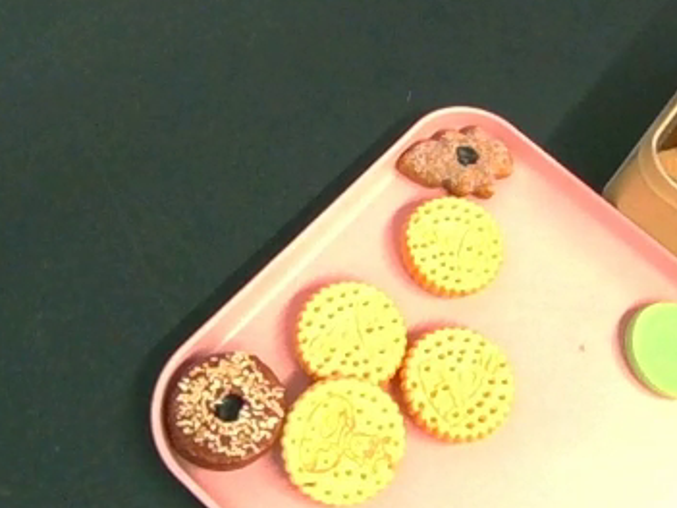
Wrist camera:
To set a sponge in the opposite half of the image from the cookie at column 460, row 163, should the robot put it in the right or left half?
Answer: left
For the cookie to be kept by the crop, which half of the frame should be trimmed off, left or right?
Answer: left
